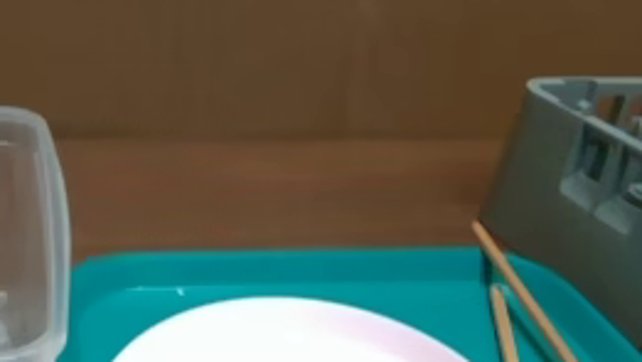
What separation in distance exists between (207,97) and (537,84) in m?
0.241

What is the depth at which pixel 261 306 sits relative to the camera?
1.287 ft

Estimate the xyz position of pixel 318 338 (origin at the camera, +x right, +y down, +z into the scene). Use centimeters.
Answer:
(-0.2, 7.8, 39.4)

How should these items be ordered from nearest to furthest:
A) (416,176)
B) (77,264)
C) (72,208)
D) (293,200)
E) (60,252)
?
(60,252) → (77,264) → (72,208) → (293,200) → (416,176)

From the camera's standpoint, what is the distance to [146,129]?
2.020 ft

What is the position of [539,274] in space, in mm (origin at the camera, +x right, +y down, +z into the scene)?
(130, 57, 491)

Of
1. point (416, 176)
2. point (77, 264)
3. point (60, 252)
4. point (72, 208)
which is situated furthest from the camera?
point (416, 176)

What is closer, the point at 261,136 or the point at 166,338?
the point at 166,338

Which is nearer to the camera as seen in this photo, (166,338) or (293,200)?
(166,338)

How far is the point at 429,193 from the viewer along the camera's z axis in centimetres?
60.8

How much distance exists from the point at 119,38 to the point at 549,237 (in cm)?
32.8

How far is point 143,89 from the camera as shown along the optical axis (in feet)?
1.975

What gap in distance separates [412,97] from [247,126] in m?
0.145

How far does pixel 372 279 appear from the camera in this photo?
0.475 meters

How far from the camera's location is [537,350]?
439mm

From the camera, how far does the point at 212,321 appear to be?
379mm

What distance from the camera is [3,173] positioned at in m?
0.354

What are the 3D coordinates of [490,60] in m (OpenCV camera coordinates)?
(0.141, -0.100, 0.702)

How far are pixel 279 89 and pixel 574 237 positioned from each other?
0.256m

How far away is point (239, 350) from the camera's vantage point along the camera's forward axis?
37.7cm

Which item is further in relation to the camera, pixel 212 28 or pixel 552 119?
pixel 212 28

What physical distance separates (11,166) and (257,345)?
0.143m

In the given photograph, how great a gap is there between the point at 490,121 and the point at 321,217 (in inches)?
9.85
